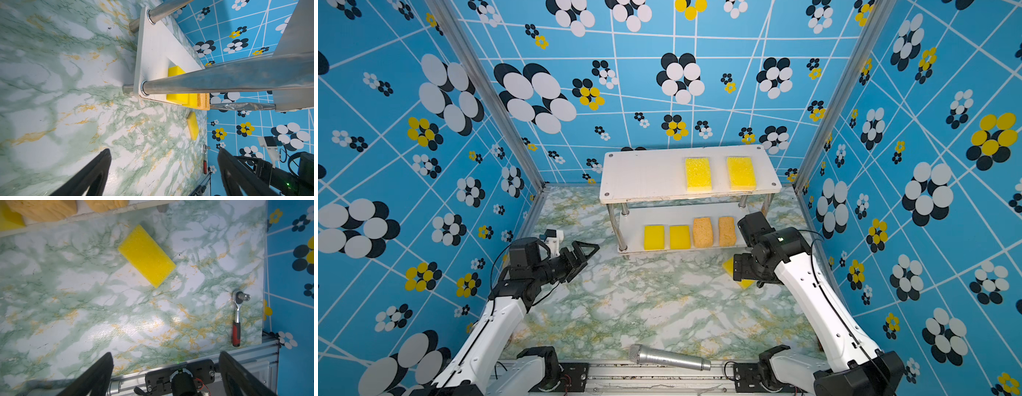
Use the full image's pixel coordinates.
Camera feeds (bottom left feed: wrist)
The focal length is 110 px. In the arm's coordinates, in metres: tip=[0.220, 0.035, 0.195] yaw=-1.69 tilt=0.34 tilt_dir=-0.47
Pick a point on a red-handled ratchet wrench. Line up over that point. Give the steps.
Red-handled ratchet wrench: at (237, 319)
Going straight down, the gripper lands at: (155, 304)
Error right in the image ≈ 0.218 m
Error up in the image ≈ -0.043 m
Image right, in the arm's axes = (cos(yaw), sin(yaw)) = (cos(-1.69), sin(-1.69)) = (-0.119, -0.993)
Image up, in the arm's axes = (-sin(yaw), cos(yaw)) = (0.993, -0.119)
Move = error right * image right + error up * image up = 0.218 * (-0.119, -0.993) + (-0.043) * (0.993, -0.119) = (-0.069, -0.211) m
Target = tip + move = (0.220, 0.035) + (-0.069, -0.211) = (0.151, -0.176) m
Distance to move = sqrt((-0.069)^2 + (-0.211)^2) = 0.222 m
Already lined up (within 0.02 m)? 0.222 >= 0.02, so no
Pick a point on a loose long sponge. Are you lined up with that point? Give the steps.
Loose long sponge: at (147, 255)
Going straight down, the gripper lands at: (155, 304)
Error right in the image ≈ -0.018 m
Error up in the image ≈ 0.106 m
Image right, in the arm's axes = (cos(yaw), sin(yaw)) = (cos(-1.69), sin(-1.69)) = (-0.119, -0.993)
Image up, in the arm's axes = (-sin(yaw), cos(yaw)) = (0.993, -0.119)
Move = error right * image right + error up * image up = -0.018 * (-0.119, -0.993) + 0.106 * (0.993, -0.119) = (0.107, 0.005) m
Target = tip + move = (0.220, 0.035) + (0.107, 0.005) = (0.327, 0.040) m
Distance to move = sqrt(0.107^2 + 0.005^2) = 0.107 m
Lined up (within 0.02 m)? 0.107 >= 0.02, so no
